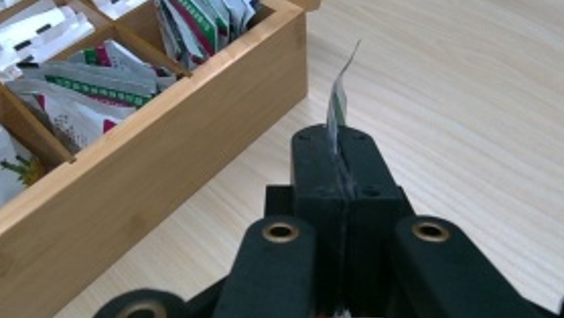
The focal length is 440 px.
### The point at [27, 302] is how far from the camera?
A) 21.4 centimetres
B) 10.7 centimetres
A

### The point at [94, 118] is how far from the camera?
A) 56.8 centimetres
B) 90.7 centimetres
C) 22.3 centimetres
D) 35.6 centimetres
C

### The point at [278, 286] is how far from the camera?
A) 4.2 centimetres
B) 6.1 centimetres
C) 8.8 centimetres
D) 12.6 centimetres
B

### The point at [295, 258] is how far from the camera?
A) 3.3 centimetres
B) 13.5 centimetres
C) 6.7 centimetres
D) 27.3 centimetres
C

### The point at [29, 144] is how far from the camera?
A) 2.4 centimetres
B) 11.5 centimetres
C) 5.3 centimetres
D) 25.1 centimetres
D

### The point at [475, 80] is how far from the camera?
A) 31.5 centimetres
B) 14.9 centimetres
A

